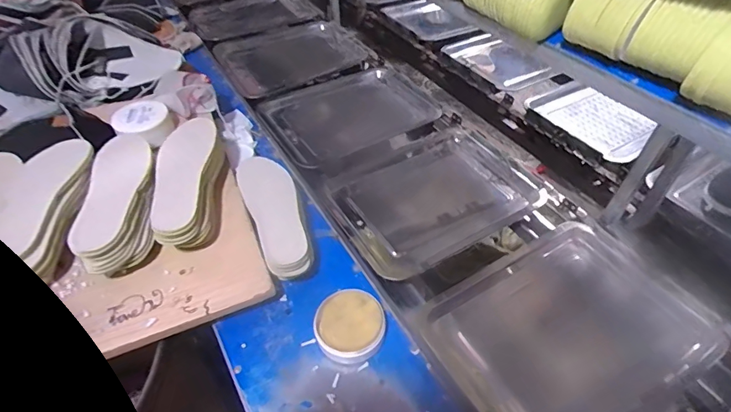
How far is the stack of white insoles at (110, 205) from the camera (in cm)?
70.3
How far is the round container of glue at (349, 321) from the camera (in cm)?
63.0
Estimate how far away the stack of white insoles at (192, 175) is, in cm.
73.2
